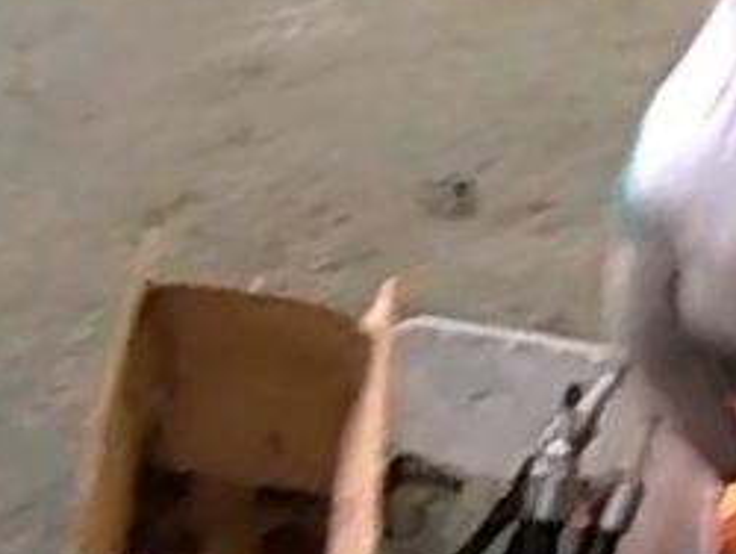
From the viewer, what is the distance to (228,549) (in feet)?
2.846

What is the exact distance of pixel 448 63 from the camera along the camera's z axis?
0.993 meters

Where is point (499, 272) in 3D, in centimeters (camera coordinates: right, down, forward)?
(6.6, -0.2, 94.1)

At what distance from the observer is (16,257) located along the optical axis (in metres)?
0.932

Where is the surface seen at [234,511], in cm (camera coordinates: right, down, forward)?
(-6.4, 11.1, 88.2)

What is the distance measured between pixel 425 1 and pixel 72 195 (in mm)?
219

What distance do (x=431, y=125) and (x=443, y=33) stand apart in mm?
53

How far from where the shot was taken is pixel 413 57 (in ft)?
3.252

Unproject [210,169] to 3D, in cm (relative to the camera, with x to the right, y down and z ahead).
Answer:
(-8.2, -5.6, 95.8)

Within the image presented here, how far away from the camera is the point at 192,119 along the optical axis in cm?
96.5

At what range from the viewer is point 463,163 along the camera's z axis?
976mm

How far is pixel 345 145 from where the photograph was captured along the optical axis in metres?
0.974

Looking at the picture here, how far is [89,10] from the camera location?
3.225ft

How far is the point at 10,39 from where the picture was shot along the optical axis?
38.46 inches
